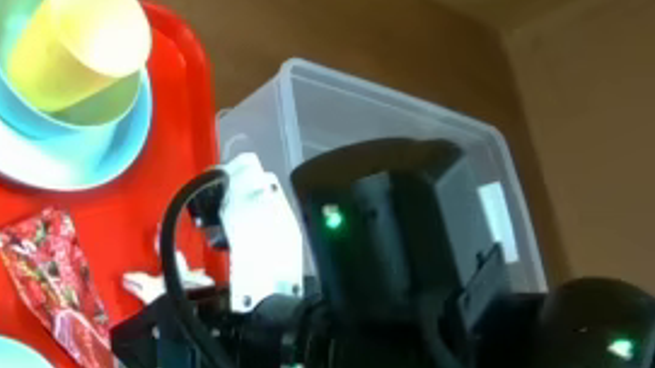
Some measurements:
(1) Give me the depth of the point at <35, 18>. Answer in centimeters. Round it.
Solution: Maybe 46 centimeters.
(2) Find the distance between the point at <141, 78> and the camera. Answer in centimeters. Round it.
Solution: It's about 57 centimeters away.
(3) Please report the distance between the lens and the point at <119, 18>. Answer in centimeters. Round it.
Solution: That's 49 centimeters.
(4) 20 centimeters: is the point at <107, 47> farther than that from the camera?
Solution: Yes.
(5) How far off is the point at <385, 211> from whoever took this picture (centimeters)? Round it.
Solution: Roughly 31 centimeters from the viewpoint.
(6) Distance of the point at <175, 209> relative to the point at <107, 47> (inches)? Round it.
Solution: It's about 6 inches.
